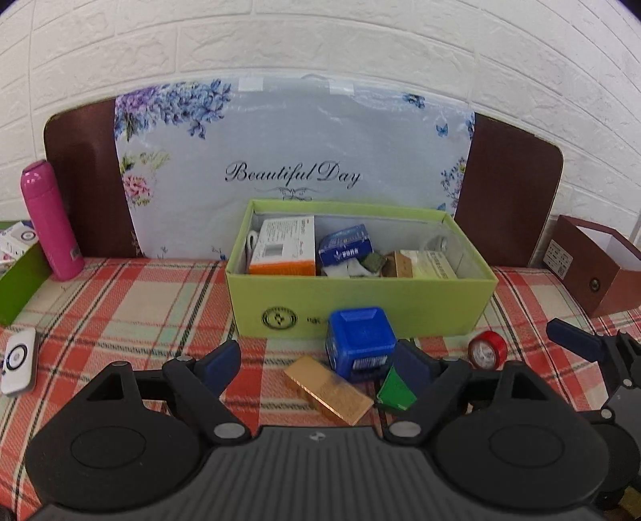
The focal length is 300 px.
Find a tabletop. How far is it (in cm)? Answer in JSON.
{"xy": [120, 308], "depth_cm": 32.5}
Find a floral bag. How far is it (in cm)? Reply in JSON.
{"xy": [288, 160], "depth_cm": 35.6}
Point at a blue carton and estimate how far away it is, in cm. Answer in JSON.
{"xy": [346, 244], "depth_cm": 31.4}
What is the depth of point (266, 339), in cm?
31.5
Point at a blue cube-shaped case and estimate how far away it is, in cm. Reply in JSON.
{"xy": [360, 340], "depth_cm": 25.2}
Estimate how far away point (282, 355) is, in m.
0.30
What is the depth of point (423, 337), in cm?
32.9
